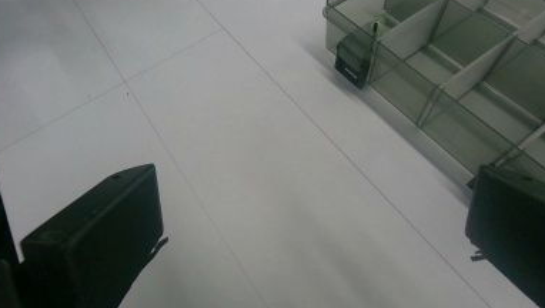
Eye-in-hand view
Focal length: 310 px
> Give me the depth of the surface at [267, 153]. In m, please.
0.207 metres
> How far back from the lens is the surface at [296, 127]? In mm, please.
214 millimetres
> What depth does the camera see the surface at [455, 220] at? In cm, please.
17.3 centimetres
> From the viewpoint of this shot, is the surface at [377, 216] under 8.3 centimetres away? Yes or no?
No
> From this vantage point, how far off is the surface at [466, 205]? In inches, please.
6.9 inches
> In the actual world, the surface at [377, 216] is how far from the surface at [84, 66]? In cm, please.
25.8 centimetres
